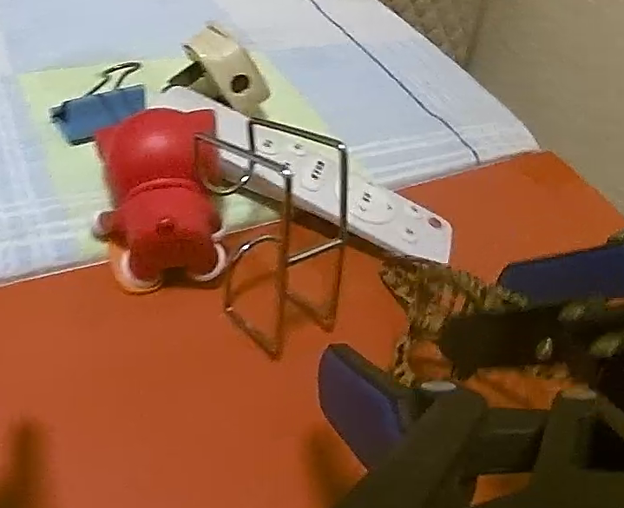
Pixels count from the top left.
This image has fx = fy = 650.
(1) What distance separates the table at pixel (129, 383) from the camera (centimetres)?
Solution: 20.4 centimetres
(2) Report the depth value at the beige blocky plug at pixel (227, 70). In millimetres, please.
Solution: 285 millimetres
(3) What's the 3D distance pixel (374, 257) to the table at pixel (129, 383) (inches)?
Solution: 4.8 inches
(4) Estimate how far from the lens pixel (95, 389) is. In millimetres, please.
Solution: 198 millimetres
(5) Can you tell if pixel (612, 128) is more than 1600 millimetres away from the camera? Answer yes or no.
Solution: no
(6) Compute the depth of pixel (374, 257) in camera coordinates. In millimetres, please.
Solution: 280 millimetres
